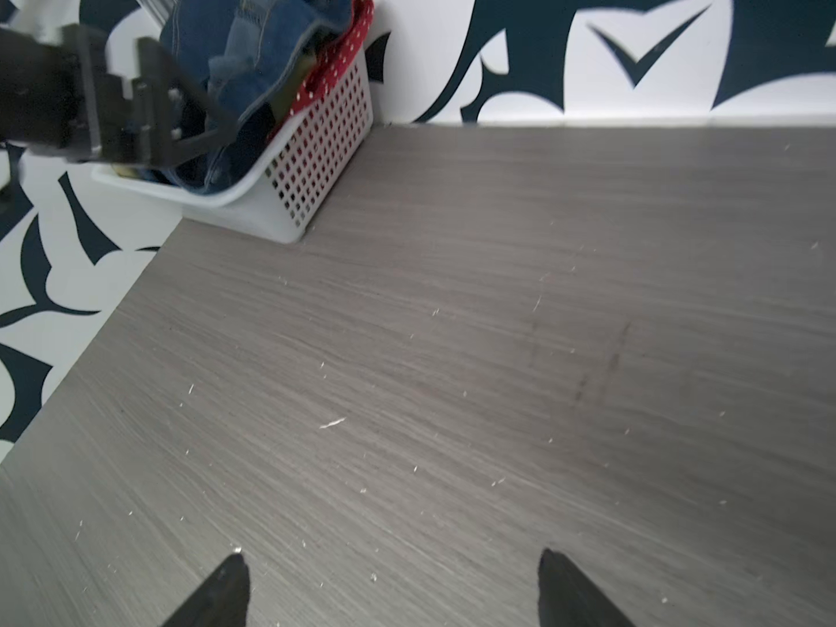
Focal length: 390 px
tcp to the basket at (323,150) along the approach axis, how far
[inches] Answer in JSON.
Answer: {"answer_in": 15.9}
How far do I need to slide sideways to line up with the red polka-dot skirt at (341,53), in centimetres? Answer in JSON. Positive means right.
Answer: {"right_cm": -4.8}
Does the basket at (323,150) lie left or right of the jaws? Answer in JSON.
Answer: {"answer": "left"}
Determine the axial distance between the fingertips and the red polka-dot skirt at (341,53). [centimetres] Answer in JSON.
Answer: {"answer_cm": 37.9}
